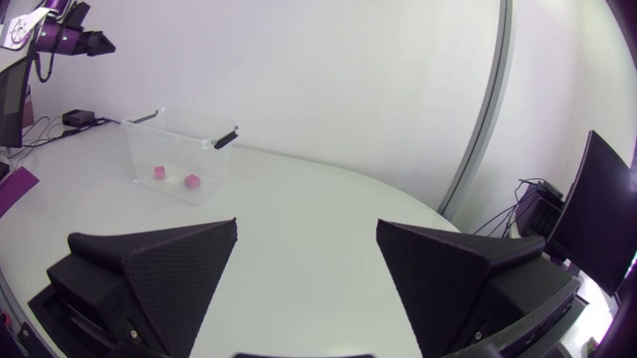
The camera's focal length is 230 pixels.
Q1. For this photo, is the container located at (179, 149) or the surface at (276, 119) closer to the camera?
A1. the container located at (179, 149)

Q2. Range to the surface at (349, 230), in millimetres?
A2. 540 millimetres

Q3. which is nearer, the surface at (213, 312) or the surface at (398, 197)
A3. the surface at (213, 312)

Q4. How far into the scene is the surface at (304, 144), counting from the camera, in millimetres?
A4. 861 millimetres

